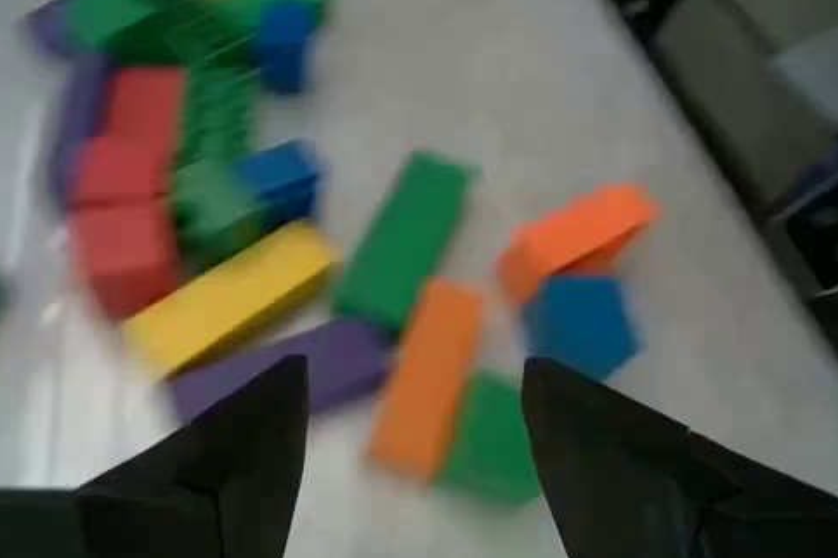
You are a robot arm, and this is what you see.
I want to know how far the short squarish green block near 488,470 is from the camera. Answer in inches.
Depth: 6.6 inches.
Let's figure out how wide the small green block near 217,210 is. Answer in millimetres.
Around 29 millimetres, I'd say.
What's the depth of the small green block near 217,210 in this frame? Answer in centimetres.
19.7 centimetres from the camera.
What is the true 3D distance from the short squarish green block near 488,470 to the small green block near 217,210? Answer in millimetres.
Somewhere around 124 millimetres.
